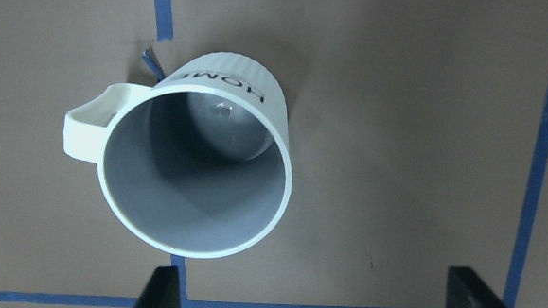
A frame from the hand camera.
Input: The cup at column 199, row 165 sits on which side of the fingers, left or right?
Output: Left.
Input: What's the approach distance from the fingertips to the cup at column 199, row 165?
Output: 12.4 cm.
